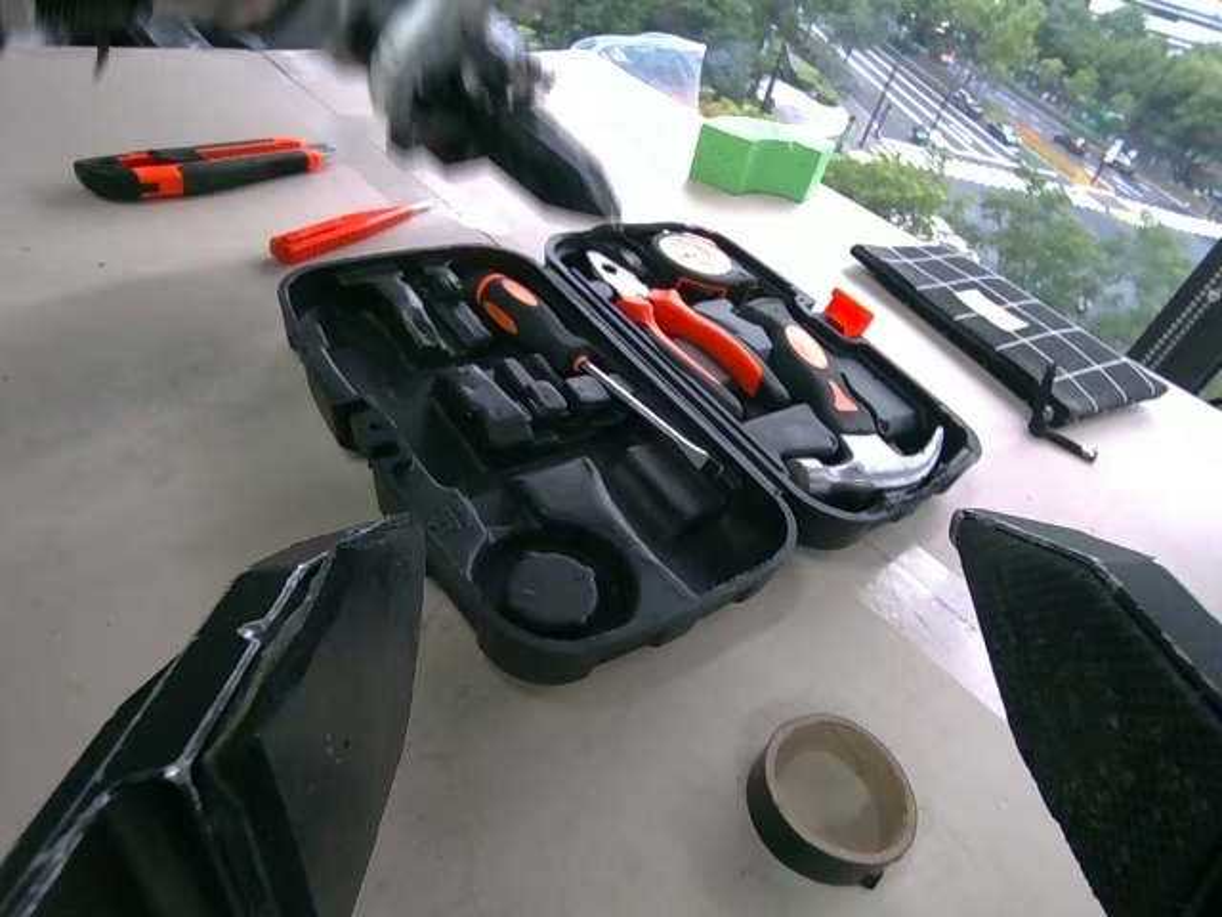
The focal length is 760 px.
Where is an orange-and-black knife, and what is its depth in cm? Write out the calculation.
Location: (214, 167)
Edge pixels: (82, 181), (327, 157)
Size in the image = √((327 - 82)² + (181 - 157)²) = 246 px
Real size ≈ 14.4 cm
Distance = focal length · real size / size in the image = 760 · 14.4 / 246 = 44.5 cm
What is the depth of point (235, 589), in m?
0.070
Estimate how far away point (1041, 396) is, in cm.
47.3
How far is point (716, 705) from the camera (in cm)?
27.6
